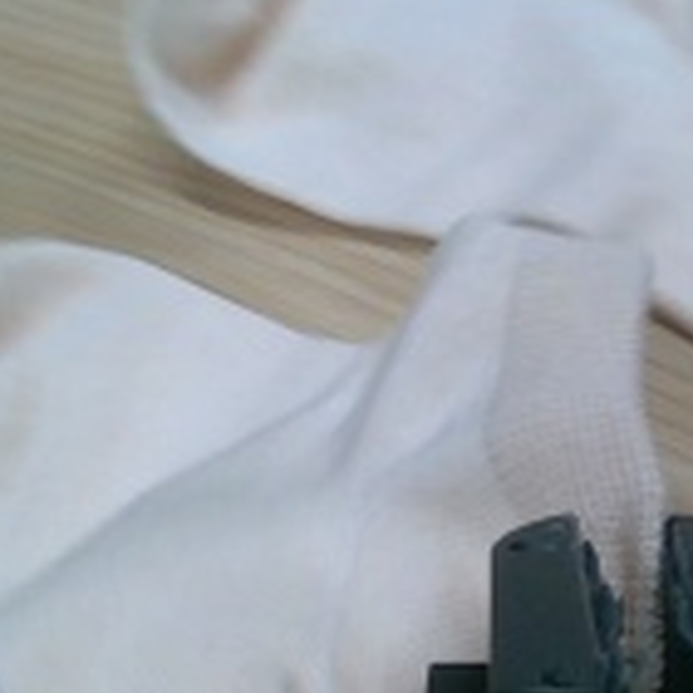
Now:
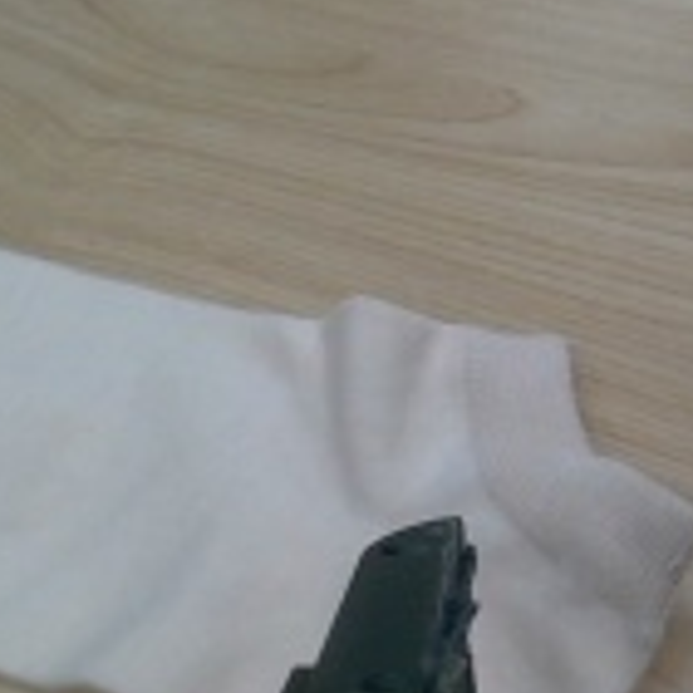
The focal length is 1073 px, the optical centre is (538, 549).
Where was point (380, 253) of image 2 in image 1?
out of view
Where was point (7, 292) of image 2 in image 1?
out of view
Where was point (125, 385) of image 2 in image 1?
[508, 27]
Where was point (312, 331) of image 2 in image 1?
out of view
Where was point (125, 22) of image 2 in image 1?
out of view
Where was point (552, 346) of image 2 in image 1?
out of view
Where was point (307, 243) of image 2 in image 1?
out of view
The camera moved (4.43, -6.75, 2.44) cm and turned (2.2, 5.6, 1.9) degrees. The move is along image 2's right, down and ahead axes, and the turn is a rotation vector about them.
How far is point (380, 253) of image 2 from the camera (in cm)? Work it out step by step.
Same point in image 1: out of view, so can't triangulate
Depth ≈ 21.3 cm
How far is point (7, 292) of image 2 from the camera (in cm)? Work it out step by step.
Same point in image 1: out of view, so can't triangulate
Depth ≈ 20.7 cm
